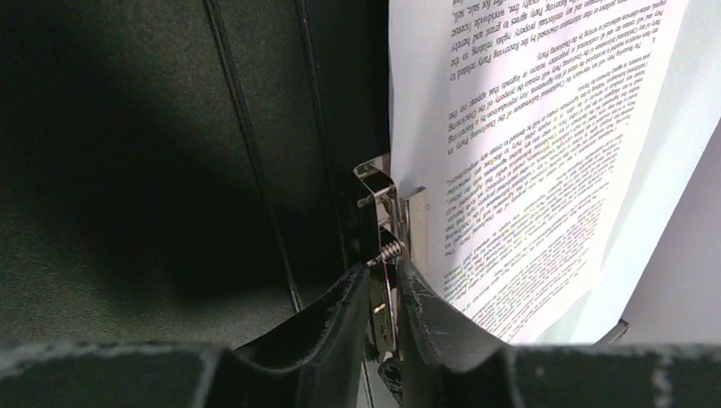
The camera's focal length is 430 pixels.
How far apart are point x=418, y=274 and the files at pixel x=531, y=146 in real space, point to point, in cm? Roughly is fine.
Point x=418, y=274 and the files at pixel x=531, y=146 are 9 centimeters apart.
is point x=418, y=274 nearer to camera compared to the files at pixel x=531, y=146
Yes.
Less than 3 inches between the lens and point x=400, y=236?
No.
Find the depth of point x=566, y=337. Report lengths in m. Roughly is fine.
The z-distance from the camera to point x=566, y=337 is 0.40 meters.
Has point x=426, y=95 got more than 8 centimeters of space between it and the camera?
Yes.
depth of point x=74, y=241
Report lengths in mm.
The camera sees point x=74, y=241 at a depth of 82 millimeters.
